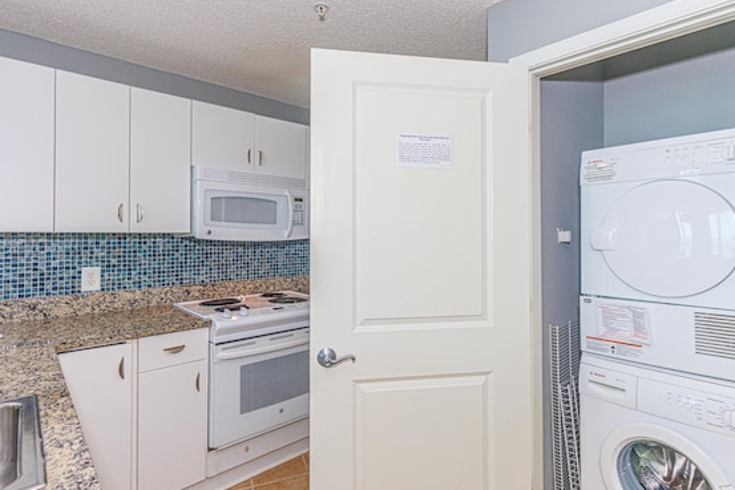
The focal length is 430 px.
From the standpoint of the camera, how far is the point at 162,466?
6.74 feet

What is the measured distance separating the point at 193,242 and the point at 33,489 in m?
2.14

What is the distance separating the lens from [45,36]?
2150 mm

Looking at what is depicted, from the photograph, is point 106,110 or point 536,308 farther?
point 106,110

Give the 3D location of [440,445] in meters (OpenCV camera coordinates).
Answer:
(0.27, 0.72, 1.56)

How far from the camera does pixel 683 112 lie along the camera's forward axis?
6.77 feet

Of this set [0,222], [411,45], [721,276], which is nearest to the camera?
[721,276]

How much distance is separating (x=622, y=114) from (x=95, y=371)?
9.28 ft

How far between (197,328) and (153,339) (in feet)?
0.66

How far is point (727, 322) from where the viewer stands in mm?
1355

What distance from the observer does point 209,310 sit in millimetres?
2434

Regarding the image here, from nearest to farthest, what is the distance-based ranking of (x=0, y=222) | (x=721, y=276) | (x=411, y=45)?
1. (x=721, y=276)
2. (x=0, y=222)
3. (x=411, y=45)

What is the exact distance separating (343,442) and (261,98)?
248cm

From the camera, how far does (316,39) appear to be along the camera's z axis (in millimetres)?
2151

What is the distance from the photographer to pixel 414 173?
152cm

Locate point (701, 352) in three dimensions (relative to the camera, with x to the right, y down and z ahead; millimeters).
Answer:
(1111, 358, 1412)

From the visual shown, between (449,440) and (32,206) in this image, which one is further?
(32,206)

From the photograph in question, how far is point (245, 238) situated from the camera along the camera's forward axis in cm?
267

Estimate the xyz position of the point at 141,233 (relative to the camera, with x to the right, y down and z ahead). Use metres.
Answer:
(-1.27, -0.07, 2.46)

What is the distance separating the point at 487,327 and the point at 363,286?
1.58 ft

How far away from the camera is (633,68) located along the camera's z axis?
7.19 feet

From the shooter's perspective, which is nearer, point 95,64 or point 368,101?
point 368,101

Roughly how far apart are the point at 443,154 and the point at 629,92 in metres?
1.42
